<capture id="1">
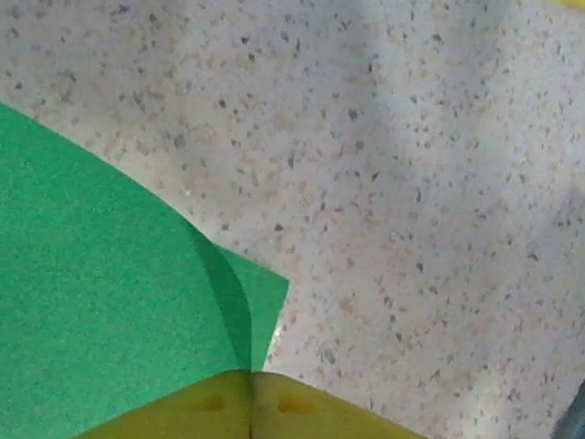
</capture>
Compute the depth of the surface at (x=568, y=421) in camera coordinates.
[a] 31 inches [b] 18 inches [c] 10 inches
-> c
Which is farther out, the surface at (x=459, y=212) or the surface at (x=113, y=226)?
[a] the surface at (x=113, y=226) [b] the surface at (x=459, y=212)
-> b
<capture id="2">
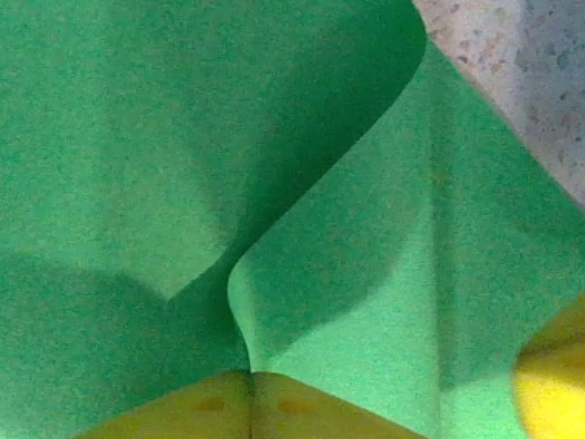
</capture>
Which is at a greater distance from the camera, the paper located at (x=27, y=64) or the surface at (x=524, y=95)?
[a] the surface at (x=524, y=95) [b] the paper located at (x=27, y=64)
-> a
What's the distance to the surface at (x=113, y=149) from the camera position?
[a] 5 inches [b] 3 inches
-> b
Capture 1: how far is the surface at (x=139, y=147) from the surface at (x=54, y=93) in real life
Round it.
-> 1 inch
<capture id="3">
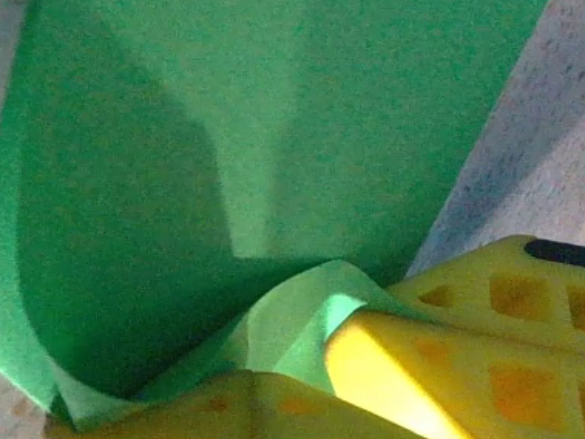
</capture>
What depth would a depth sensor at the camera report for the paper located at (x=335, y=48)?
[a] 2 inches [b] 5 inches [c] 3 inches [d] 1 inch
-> c
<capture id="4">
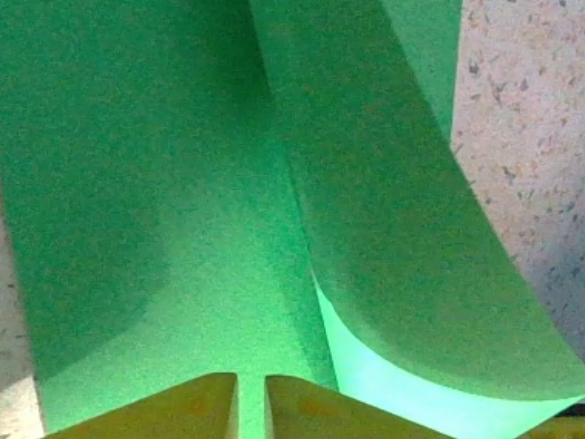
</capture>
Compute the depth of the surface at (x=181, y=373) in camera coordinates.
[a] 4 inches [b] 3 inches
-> a
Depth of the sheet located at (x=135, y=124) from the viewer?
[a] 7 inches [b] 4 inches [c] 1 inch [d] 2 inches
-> b
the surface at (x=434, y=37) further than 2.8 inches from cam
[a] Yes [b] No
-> a
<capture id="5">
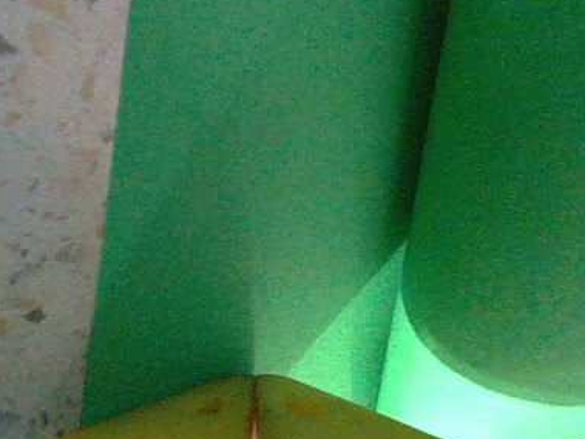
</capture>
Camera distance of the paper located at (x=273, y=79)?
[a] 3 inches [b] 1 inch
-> a
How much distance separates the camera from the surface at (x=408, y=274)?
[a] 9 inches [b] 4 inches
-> b
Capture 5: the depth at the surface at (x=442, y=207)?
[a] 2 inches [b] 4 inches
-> b
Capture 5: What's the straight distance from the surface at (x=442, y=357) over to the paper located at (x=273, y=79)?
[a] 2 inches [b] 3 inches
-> a
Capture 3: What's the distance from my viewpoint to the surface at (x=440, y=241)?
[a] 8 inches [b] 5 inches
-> b
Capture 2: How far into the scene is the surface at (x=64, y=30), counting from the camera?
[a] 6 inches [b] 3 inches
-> b
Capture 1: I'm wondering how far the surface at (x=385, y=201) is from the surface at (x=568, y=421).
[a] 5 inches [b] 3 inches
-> a
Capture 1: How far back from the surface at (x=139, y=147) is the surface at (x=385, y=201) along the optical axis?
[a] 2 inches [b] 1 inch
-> a
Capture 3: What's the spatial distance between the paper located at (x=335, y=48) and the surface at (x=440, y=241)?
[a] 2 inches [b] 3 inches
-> b
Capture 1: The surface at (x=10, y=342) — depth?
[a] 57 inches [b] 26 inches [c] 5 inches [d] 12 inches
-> c
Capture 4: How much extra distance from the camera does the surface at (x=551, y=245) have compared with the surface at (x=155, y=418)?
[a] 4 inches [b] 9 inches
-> a
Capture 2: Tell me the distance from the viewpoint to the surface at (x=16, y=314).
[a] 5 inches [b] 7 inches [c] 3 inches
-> c
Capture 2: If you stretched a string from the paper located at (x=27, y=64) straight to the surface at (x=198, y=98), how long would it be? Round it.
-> 1 inch
